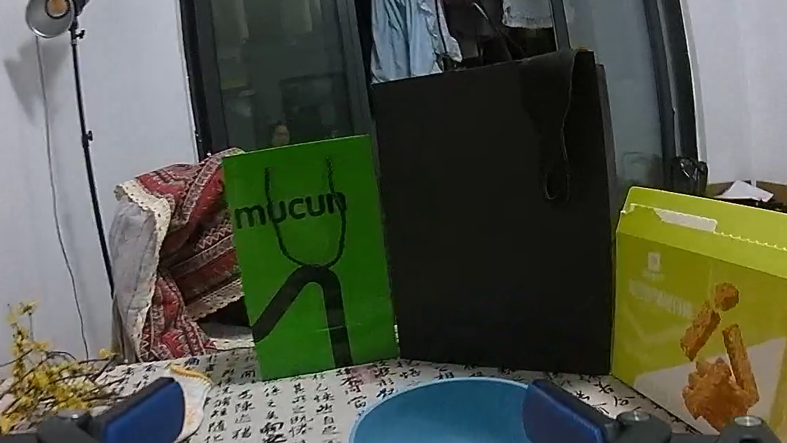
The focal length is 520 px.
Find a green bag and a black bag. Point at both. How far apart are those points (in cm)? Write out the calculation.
Green bag: pixel (305, 211), depth ~ 59.5 cm
Black bag: pixel (499, 201), depth ~ 52.8 cm
Gap across the image ~ 20.8 cm
Depth gap = 59.5 - 52.8 = 6.7 cm
Distance = sqrt(gap across the image**2 + depth gap**2) = sqrt(20.8**2 + 6.7**2) = 21.9 cm
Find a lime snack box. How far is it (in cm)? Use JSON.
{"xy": [709, 277], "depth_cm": 34.9}
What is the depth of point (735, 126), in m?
2.16
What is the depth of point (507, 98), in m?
0.50
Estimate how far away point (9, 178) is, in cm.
151.3
